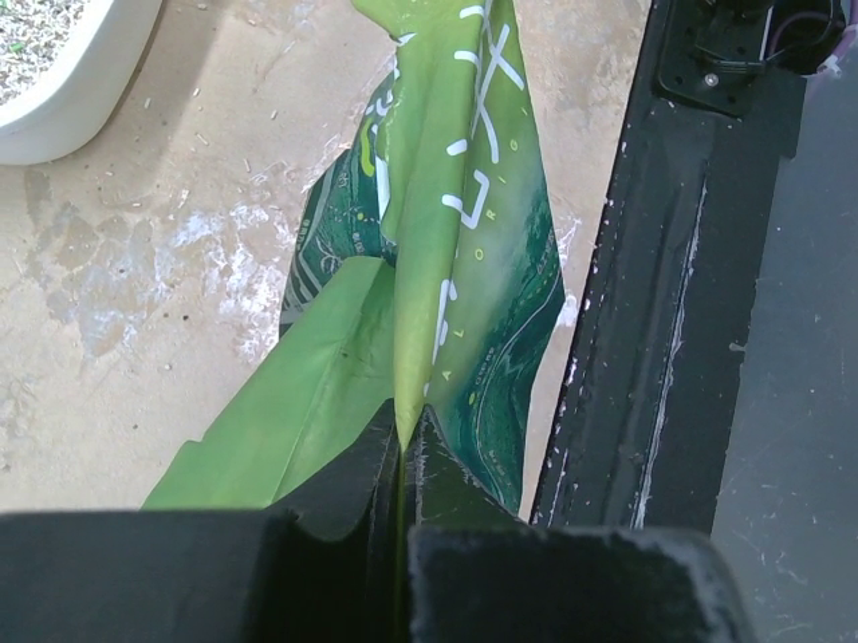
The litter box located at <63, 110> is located 9.3 in from the end effector's fingertips.
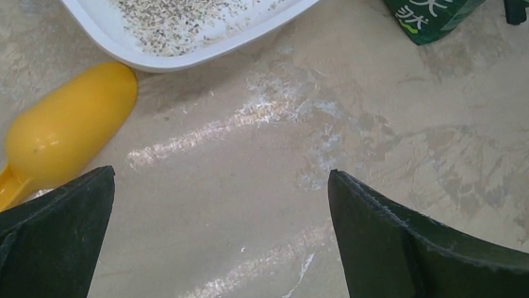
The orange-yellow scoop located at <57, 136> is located 6.4 in from the end effector's fingertips.
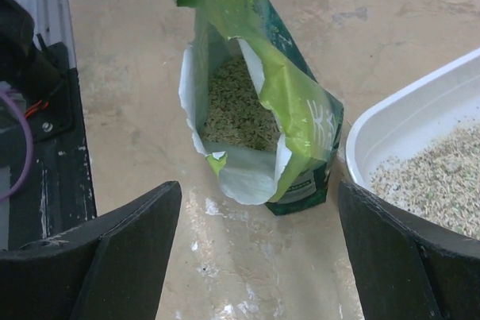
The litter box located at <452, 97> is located 12.4 in from the end effector's fingertips.
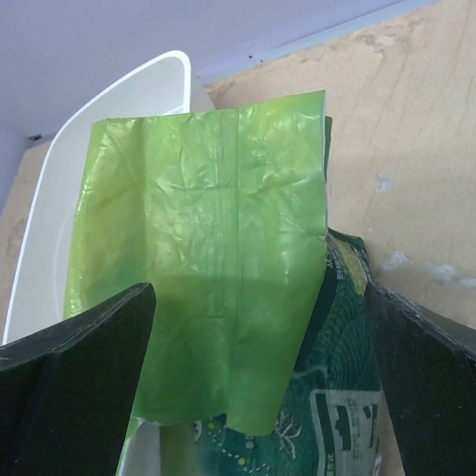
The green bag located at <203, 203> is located 1.7 in from the end effector's fingertips.
